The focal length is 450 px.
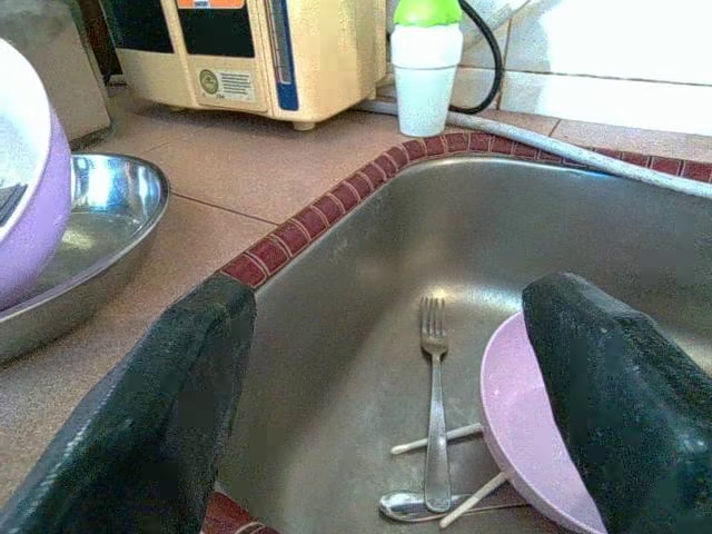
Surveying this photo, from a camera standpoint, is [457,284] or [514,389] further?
[457,284]

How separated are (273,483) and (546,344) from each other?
0.737 ft

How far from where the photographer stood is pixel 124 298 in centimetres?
20.3

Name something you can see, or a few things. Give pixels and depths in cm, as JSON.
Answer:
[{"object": "fork", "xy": [434, 412], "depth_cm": 32.0}]

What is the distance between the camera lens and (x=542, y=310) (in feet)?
0.306

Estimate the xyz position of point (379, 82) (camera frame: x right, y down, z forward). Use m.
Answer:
(0.025, -0.176, 0.436)

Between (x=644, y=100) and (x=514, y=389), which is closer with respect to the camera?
(x=514, y=389)

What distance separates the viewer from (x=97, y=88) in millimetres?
356

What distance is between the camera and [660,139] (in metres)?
0.339

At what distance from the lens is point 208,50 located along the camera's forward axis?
339 mm

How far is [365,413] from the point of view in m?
0.315

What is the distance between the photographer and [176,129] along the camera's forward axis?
15.48 inches

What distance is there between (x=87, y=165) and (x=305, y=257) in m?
0.130

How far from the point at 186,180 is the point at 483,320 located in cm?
25.5

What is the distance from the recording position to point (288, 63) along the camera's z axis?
0.315 m

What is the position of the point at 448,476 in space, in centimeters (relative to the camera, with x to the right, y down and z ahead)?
(6.0, 13.6, 28.2)

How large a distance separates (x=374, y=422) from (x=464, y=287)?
13.9cm

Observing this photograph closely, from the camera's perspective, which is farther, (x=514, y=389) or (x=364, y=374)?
(x=364, y=374)
